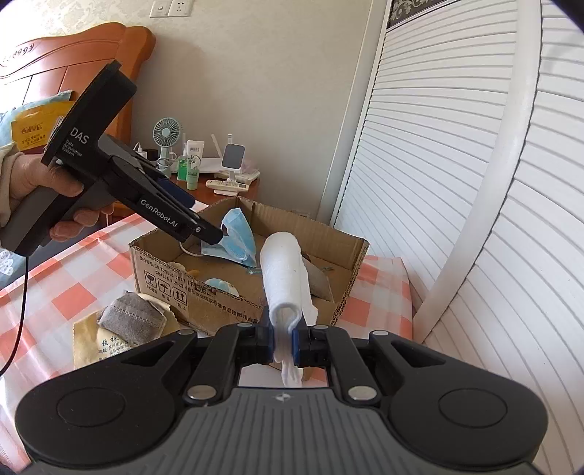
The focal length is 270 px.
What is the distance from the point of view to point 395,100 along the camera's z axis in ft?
2.14

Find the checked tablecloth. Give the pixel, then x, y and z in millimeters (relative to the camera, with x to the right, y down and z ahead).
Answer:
(73,270), at (-330, 31, 337)

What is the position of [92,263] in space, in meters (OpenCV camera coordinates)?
(-0.305, 0.020, 0.361)

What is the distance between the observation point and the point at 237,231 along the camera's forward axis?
0.38m

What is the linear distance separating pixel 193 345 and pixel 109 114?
0.17 meters

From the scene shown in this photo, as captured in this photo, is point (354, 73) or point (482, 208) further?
point (354, 73)

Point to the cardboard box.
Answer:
(219, 289)

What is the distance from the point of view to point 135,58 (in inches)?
26.81

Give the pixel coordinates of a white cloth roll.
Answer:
(283, 278)

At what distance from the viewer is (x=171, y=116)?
0.93 meters

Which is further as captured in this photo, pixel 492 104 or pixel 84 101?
pixel 492 104

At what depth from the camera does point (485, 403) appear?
0.135 ft

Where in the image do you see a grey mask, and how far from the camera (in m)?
(133,318), 0.274 m

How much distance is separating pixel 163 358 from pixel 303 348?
0.157 ft

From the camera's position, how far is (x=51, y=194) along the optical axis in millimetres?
155

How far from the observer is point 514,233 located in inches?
8.97

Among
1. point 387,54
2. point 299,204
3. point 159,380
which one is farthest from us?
point 299,204

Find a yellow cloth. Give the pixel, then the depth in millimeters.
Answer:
[91,347], 243 millimeters

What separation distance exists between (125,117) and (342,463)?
106.8cm

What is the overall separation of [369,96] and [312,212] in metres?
0.55

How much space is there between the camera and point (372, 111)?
2.710 ft

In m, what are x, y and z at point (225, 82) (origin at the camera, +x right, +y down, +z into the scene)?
(-0.216, -0.646, 0.878)
